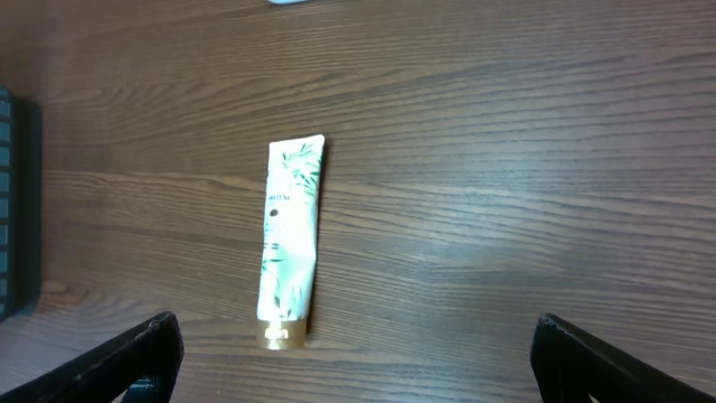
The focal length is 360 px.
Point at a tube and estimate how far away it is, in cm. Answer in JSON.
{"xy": [294, 155], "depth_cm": 37.8}
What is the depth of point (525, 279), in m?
0.32
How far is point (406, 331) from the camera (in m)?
0.34
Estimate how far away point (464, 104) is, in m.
0.35
